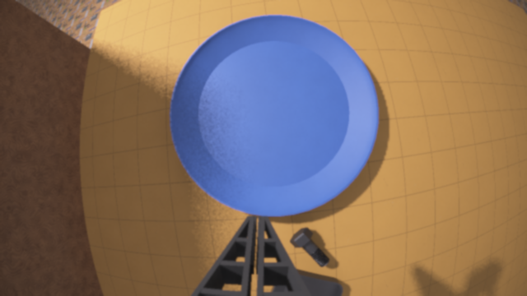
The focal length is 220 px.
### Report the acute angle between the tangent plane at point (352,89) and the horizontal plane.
30°

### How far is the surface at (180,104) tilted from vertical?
54°

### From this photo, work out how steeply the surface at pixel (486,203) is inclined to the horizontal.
0°

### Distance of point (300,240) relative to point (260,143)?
12.8 centimeters

